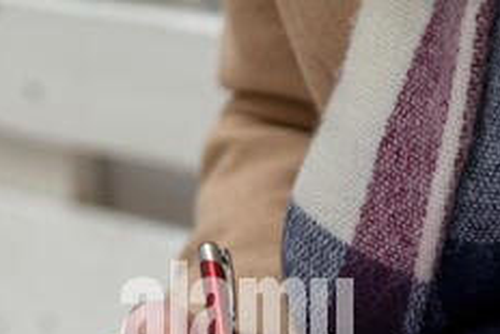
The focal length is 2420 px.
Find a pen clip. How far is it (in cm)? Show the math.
Location: (229, 281)
Edges: (225, 248), (235, 322)
Size in pixels = √((235 - 225)² + (322 - 248)²) = 75 px
Actual size ≈ 3.9 cm
Distance from the camera = focal length · actual size / size in pixels = 2420 · 3.9 / 75 = 125.8 cm
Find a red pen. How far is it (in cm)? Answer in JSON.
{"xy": [223, 326], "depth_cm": 120.8}
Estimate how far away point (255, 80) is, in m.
1.43
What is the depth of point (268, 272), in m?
1.33
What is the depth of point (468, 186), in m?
1.15
